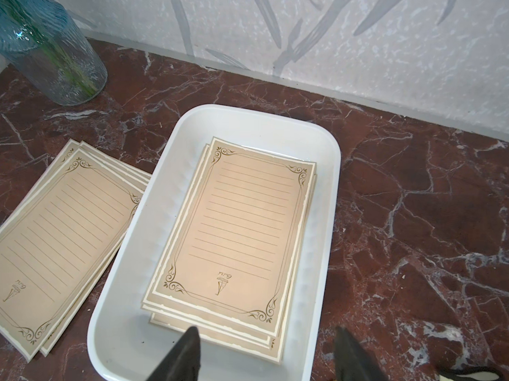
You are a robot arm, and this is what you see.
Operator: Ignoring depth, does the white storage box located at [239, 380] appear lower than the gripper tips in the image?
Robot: yes
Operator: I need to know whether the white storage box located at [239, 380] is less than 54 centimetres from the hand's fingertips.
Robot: yes
